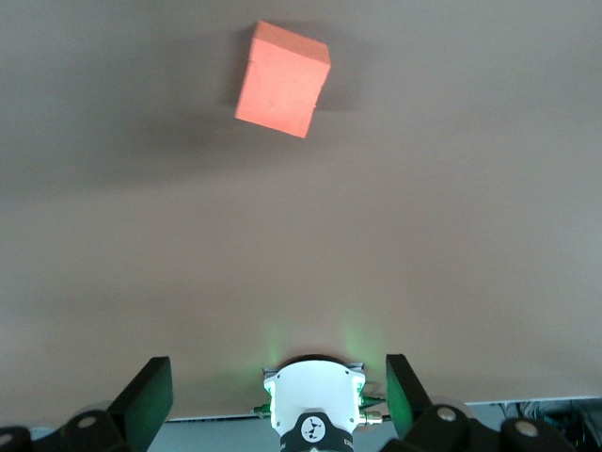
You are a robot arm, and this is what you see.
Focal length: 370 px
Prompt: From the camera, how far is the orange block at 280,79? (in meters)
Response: 0.274

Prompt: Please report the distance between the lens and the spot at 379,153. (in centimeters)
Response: 37.8

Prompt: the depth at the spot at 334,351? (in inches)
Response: 25.1

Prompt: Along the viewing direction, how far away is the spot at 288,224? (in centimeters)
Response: 44.3

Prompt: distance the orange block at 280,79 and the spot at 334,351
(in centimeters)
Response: 49.5

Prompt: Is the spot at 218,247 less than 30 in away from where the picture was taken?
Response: yes

